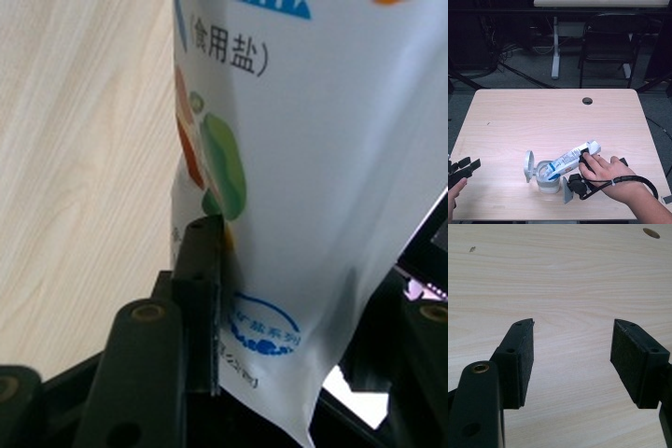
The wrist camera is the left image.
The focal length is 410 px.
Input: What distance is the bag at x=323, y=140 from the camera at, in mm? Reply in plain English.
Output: Its depth is about 66 mm.
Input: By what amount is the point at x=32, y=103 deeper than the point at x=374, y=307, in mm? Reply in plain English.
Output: About 123 mm further away.
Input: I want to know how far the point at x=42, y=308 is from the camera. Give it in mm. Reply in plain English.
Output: I'd say 317 mm.
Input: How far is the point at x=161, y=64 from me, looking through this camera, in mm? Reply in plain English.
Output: 261 mm from the camera.
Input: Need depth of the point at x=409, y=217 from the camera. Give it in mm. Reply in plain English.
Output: 71 mm or so.
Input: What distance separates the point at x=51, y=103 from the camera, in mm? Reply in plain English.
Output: About 213 mm from the camera.
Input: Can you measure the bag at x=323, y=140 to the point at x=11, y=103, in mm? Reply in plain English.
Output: I'd say 180 mm.
